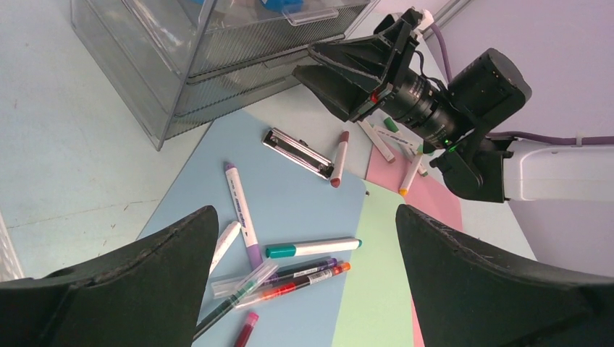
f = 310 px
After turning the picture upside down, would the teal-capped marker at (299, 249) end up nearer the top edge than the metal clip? yes
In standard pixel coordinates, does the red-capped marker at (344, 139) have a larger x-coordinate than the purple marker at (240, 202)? yes
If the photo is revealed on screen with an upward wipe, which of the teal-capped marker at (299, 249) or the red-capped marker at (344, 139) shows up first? the teal-capped marker
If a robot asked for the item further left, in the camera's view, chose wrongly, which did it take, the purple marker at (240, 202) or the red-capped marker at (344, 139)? the red-capped marker
